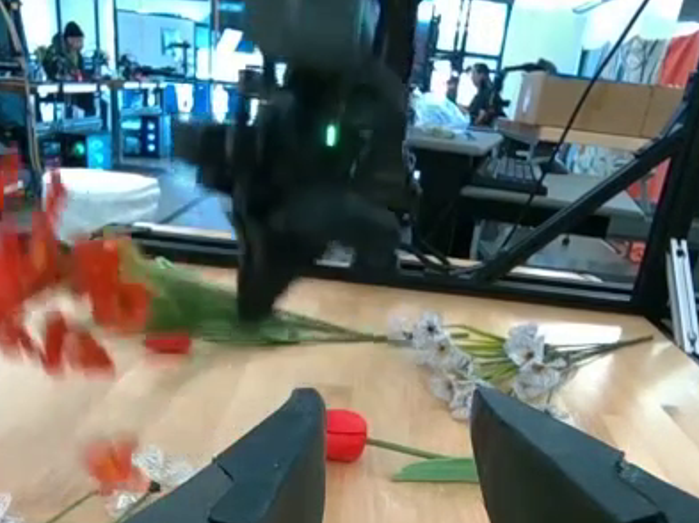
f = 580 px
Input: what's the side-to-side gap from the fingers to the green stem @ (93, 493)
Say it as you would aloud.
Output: left sixteen centimetres
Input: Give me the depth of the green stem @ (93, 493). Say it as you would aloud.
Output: thirty-four centimetres
